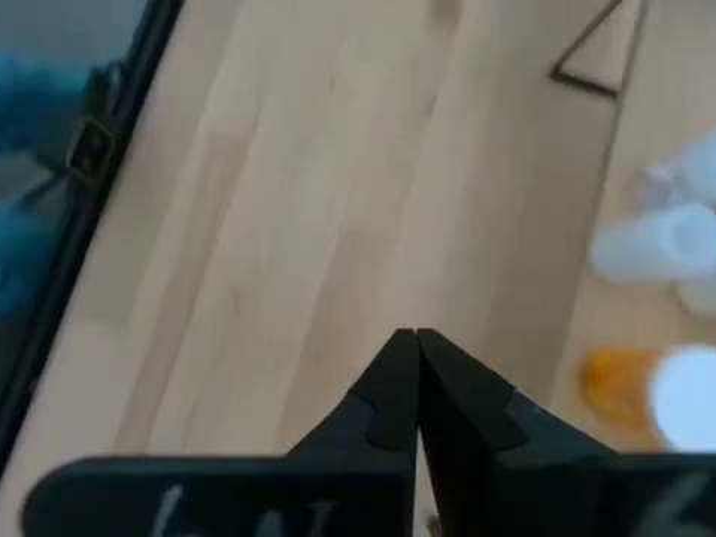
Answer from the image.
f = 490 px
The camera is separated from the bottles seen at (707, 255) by 209 mm.
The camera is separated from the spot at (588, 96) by 433 mm.
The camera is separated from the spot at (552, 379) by 260 mm.
